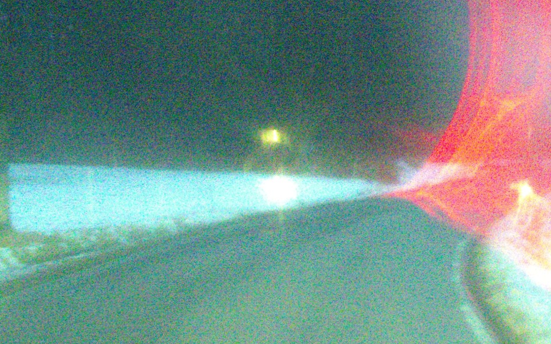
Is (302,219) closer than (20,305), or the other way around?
(20,305)

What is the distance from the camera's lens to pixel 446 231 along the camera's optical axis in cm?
1024

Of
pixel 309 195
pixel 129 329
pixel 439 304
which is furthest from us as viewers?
pixel 309 195

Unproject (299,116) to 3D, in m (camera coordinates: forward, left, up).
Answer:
(46.37, -0.69, 1.55)

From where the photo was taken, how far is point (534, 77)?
1007 centimetres

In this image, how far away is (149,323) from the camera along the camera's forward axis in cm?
1509

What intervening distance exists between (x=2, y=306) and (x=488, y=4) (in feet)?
33.5

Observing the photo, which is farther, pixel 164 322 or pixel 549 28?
pixel 164 322

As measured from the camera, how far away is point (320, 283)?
19331 mm

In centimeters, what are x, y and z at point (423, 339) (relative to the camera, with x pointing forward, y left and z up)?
(1384, -126, -141)

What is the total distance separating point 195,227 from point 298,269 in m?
12.5

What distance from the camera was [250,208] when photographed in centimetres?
4597

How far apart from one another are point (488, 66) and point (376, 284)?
9331mm

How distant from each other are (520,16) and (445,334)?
467cm

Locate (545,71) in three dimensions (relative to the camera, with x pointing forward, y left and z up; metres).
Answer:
(10.06, -1.66, 0.61)

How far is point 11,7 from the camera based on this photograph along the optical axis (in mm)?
30291

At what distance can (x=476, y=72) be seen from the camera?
10.1 m

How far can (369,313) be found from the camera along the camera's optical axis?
15793mm

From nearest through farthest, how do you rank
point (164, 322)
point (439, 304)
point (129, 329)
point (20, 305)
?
point (129, 329) < point (164, 322) < point (439, 304) < point (20, 305)

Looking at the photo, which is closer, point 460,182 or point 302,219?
point 460,182

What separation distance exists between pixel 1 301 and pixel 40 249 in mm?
8937

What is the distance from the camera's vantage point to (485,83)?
33.0 ft

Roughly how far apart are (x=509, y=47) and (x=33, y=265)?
652 inches
